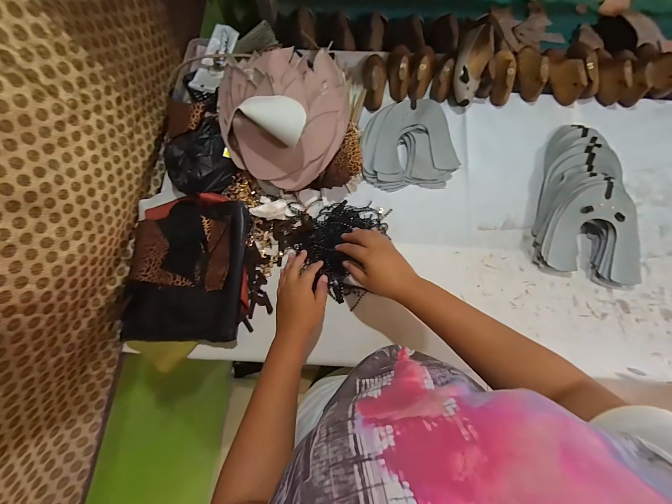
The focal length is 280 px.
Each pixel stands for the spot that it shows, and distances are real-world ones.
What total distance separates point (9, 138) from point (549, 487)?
582 mm

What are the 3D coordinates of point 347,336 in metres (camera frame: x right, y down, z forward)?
(0.020, 0.142, 0.473)

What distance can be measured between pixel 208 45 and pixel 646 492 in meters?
0.81

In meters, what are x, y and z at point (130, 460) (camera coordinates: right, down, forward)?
(-0.481, 0.488, 0.661)

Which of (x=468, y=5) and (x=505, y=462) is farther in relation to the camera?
(x=468, y=5)

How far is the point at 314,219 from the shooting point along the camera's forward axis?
0.54m

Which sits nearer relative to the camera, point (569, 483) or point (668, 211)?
point (569, 483)

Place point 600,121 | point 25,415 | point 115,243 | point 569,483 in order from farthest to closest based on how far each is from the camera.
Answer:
point 600,121 > point 115,243 > point 25,415 > point 569,483

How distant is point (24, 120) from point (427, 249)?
1.975 feet

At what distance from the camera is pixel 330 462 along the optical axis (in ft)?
0.60

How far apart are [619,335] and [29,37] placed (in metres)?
0.94

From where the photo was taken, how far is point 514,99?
0.62m

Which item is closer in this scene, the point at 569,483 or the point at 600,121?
the point at 569,483

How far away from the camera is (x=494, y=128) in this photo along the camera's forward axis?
2.007ft

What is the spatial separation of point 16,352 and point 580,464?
0.58 meters

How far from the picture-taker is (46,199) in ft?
1.23

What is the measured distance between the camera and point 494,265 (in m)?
0.52

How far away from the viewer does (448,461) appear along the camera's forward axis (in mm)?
171

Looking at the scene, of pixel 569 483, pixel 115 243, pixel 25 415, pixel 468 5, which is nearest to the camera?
pixel 569 483

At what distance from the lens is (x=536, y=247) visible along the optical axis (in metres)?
0.52

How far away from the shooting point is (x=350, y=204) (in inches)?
21.89

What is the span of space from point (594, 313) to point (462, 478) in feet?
1.65

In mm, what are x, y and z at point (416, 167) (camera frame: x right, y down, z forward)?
(161, -170, 564)
